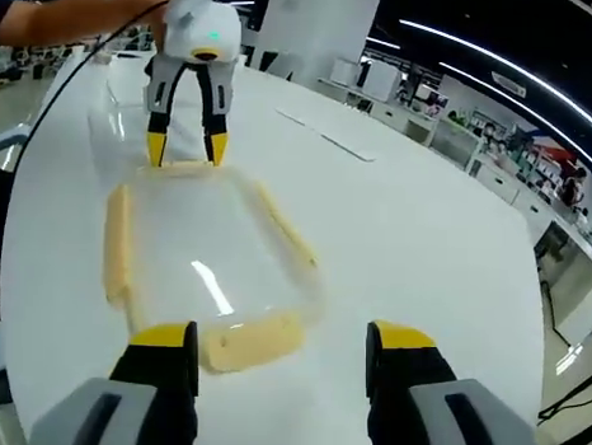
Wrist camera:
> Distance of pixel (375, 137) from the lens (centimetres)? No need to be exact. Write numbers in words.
seventy-six centimetres
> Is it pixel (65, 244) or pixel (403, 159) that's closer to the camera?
pixel (65, 244)
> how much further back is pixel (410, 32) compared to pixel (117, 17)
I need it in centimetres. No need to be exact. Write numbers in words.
three hundred ninety-three centimetres
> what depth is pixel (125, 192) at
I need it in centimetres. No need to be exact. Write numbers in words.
twenty-one centimetres
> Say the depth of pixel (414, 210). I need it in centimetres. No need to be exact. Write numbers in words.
forty centimetres
